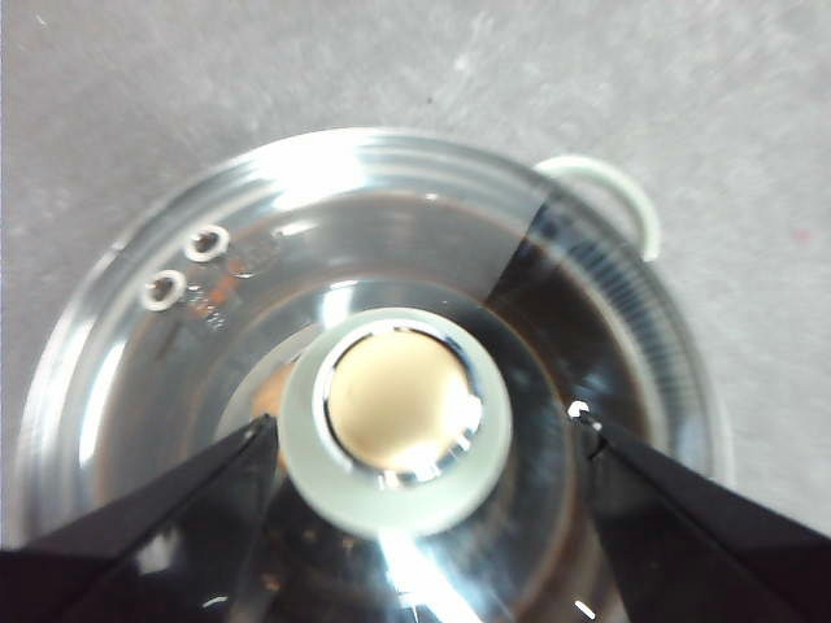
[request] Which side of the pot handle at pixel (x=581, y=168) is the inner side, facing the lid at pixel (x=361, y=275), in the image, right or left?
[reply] left
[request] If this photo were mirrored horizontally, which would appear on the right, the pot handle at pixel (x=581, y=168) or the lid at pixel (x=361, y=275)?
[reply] the lid
